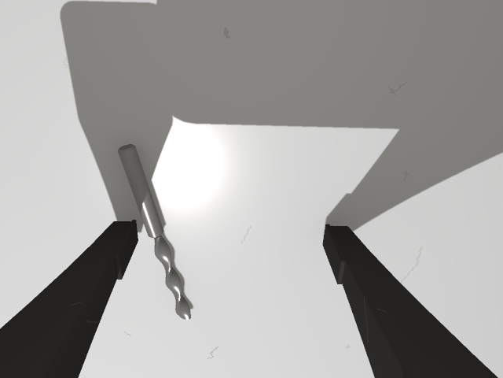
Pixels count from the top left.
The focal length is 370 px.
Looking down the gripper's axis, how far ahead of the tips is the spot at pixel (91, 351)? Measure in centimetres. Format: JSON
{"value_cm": 0.6}

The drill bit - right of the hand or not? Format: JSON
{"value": false}

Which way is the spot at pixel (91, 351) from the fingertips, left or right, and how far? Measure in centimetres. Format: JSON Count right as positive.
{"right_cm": -6.8}

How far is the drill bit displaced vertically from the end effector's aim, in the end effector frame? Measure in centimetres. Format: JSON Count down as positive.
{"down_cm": -0.6}

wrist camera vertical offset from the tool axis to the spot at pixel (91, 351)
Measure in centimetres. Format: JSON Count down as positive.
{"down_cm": 7.2}

